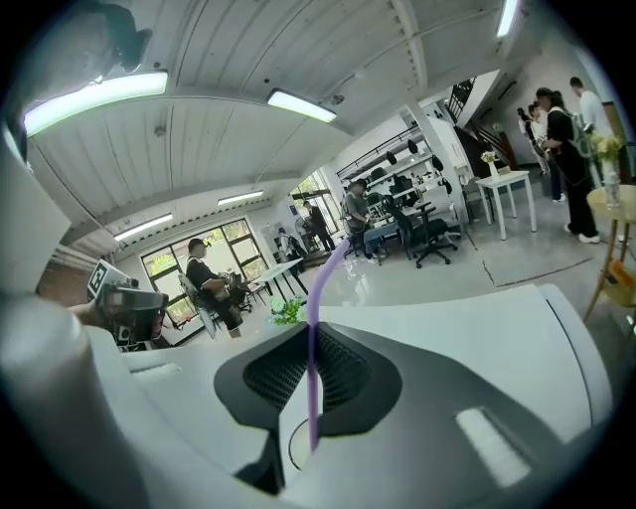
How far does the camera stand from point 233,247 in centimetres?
451.6

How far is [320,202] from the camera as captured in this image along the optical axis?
5425 mm

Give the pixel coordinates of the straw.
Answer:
[312, 378]

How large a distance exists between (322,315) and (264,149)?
3076 mm

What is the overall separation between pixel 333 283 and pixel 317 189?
392.2cm

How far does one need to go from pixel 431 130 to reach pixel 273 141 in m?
2.916

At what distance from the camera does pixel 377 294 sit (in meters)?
1.794

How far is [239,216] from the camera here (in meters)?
4.573

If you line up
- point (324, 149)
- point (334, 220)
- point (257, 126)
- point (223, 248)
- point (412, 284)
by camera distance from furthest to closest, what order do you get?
point (334, 220), point (223, 248), point (324, 149), point (257, 126), point (412, 284)

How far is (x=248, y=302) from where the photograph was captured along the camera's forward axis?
11.869 ft

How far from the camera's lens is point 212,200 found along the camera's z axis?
3.362m

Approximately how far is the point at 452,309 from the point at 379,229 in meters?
2.157

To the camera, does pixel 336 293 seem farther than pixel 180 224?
No

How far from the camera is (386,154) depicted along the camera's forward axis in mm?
2306

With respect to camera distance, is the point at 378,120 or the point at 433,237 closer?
the point at 433,237

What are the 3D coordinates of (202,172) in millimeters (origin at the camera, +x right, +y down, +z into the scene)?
(-2032, -1424, 2124)

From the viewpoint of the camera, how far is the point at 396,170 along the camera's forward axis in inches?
92.54

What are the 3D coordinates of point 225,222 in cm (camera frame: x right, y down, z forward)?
(-294.6, -97.7, 439.8)
